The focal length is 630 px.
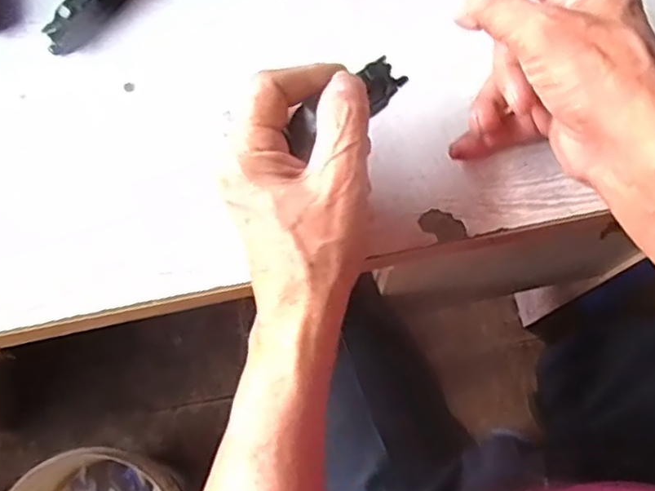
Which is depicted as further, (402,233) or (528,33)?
(402,233)

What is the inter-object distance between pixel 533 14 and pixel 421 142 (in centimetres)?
10.7

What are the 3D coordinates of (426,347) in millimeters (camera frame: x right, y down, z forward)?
(163, 171, 1034)

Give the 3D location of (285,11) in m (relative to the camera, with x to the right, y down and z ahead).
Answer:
(-0.027, -0.149, 0.409)

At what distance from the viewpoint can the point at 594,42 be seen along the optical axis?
28.0 centimetres

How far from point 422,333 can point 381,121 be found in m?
0.697

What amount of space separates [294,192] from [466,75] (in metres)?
0.170

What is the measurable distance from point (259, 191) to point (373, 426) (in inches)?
11.48

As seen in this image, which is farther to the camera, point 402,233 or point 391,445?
point 391,445

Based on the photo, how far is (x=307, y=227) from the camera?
280 millimetres

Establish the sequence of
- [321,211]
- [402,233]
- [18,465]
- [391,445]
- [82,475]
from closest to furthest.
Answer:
1. [321,211]
2. [402,233]
3. [391,445]
4. [82,475]
5. [18,465]

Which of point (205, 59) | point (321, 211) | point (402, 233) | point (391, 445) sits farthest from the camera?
point (391, 445)

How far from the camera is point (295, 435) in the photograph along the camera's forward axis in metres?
0.290

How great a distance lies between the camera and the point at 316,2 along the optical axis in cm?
41.1

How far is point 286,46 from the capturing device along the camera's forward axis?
1.323ft

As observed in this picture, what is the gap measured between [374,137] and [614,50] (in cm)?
14.4

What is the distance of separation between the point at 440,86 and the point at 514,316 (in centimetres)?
84.3

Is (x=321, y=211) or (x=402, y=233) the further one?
(x=402, y=233)

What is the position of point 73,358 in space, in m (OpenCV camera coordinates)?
(-0.412, 0.184, 1.000)

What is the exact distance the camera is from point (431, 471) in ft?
1.622

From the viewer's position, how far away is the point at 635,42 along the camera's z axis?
27.8 centimetres

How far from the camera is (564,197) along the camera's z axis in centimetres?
36.6

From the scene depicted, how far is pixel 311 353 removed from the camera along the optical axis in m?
0.285
